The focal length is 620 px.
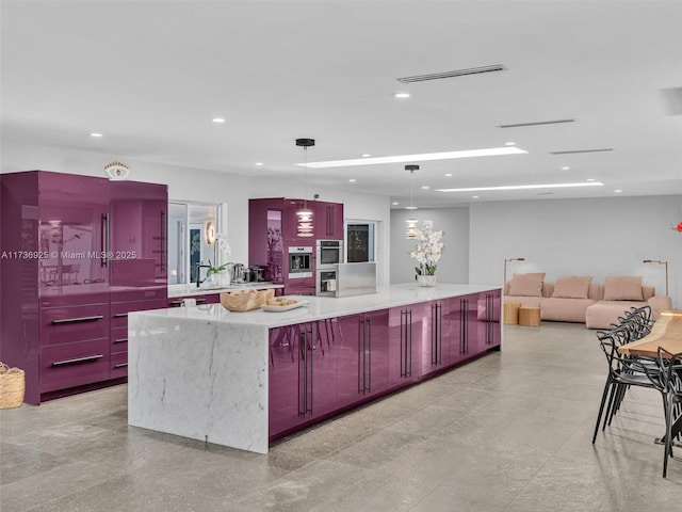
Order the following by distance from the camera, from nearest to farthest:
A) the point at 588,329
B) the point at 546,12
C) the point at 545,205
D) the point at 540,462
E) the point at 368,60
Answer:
the point at 546,12 → the point at 368,60 → the point at 540,462 → the point at 588,329 → the point at 545,205

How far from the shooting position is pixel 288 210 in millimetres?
8922

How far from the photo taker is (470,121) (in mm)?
5090

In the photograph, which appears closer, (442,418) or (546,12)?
(546,12)

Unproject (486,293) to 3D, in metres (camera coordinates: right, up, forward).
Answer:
(1.91, -0.50, 8.14)

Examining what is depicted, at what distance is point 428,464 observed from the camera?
13.3ft

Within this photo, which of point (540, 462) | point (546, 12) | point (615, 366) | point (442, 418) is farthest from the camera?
point (615, 366)

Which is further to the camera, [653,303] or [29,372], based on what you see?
[653,303]

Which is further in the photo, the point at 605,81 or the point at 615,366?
the point at 615,366

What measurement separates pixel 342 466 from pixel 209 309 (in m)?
1.82

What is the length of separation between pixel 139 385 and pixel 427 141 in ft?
11.3

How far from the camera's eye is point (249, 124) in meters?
5.27

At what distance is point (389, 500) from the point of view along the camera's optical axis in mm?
3463

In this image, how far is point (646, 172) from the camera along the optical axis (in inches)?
332

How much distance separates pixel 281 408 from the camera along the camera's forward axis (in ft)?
14.6

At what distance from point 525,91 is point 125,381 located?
4899 millimetres

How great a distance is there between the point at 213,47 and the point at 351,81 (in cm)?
99

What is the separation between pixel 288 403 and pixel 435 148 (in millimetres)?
3285

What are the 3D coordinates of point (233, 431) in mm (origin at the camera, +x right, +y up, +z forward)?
(-757, -1240, 4383)

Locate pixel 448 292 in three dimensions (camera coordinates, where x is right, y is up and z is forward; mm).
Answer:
(1274, -438, 7375)

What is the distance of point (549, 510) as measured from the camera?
10.9 feet

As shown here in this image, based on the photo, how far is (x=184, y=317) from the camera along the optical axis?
466 cm

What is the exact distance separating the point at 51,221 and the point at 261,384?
9.40 feet
